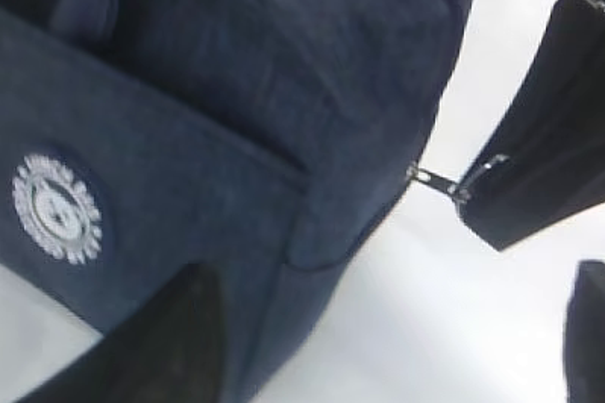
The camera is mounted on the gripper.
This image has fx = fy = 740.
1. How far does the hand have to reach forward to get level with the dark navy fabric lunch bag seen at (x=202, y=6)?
About 7.7 cm.
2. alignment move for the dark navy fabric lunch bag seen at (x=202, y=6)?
Left by 4.6 cm and up by 3.7 cm.
